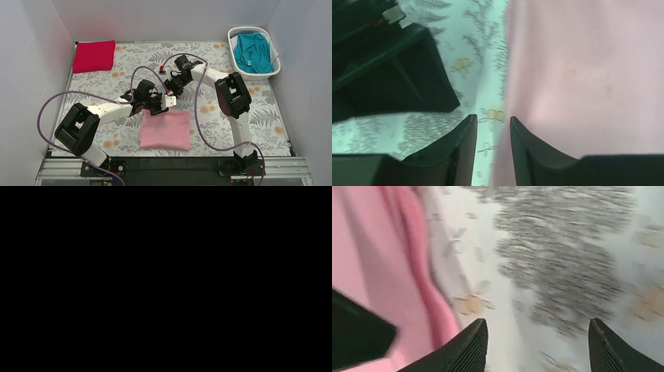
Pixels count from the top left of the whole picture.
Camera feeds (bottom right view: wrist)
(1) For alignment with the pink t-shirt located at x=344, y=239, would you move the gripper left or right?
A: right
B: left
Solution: B: left
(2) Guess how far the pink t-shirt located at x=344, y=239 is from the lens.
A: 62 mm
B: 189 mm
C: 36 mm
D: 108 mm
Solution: B: 189 mm
